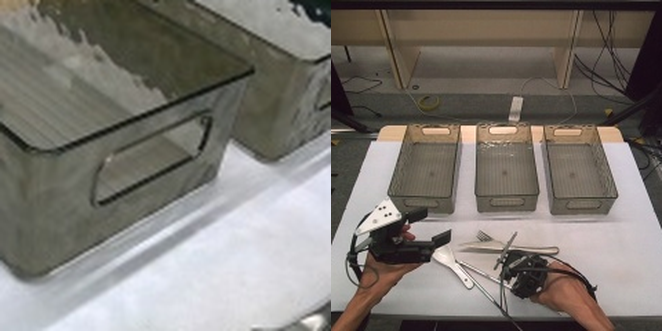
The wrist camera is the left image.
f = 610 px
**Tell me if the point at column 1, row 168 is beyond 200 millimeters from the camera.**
yes

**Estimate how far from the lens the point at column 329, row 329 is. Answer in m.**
0.283 meters

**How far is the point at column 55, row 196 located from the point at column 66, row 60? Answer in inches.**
8.2 inches

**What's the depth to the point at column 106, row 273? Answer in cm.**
29.7 centimeters

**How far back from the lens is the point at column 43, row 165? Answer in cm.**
24.2 centimeters

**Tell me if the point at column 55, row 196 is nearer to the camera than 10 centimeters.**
no

